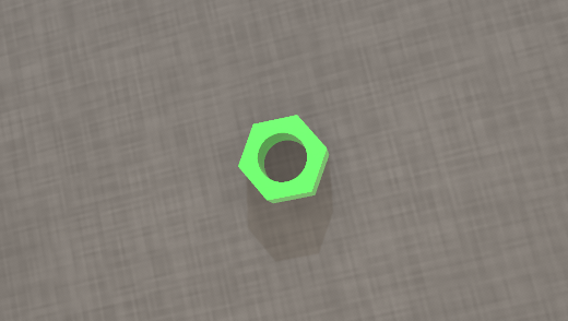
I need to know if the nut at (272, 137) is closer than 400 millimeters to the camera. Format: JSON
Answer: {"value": true}
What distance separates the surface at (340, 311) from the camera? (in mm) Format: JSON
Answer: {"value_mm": 200}
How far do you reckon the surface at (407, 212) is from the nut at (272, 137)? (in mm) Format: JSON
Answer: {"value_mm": 52}
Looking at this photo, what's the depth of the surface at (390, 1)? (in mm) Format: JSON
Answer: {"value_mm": 214}
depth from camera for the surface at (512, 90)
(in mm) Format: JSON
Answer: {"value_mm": 203}
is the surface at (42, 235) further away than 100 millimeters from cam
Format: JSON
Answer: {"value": true}
